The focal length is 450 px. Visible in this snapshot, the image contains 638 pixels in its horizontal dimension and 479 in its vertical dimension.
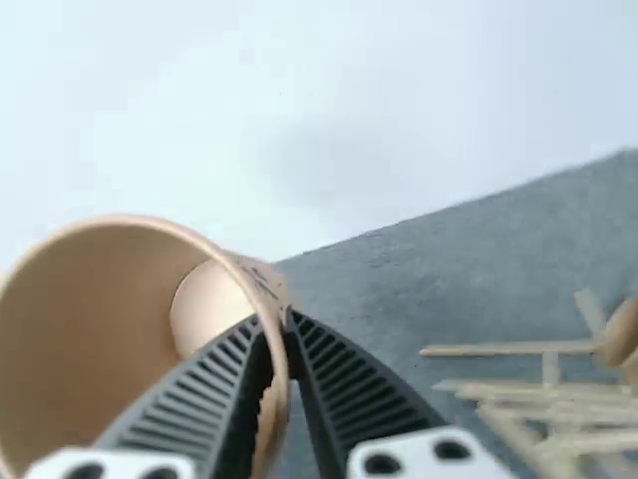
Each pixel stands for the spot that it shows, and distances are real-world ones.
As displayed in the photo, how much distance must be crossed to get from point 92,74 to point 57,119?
0.056 metres

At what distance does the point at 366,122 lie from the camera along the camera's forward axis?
0.430 m

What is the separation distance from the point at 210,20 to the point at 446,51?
19.8 cm

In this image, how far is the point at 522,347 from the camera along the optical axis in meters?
0.399

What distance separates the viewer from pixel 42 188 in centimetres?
43.2

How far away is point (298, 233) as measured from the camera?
20.41 inches

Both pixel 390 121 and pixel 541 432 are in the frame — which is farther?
pixel 390 121

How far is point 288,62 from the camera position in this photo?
1.232 feet

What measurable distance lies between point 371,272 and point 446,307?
8.7 centimetres

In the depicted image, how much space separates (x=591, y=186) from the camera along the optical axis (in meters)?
0.493

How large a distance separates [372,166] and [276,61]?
149 mm

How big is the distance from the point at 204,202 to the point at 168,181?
0.139 feet

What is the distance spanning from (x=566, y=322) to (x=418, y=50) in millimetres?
273

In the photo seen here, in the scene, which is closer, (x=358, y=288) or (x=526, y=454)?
(x=526, y=454)

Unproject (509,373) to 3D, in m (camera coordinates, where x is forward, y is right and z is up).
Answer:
(0.387, 0.167, -0.115)

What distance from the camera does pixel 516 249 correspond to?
1.519ft

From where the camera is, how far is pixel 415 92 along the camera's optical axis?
0.415 metres

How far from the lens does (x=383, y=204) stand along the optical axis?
1.663 ft

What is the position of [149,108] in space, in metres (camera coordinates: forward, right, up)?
(0.389, -0.143, 0.113)

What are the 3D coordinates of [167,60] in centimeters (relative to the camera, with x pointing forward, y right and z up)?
(36.2, -11.8, 14.3)
